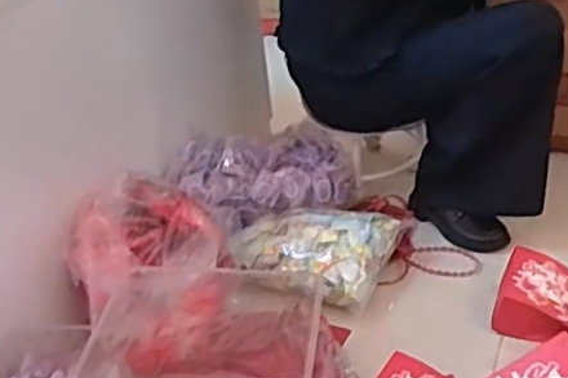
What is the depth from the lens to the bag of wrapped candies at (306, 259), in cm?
138.3
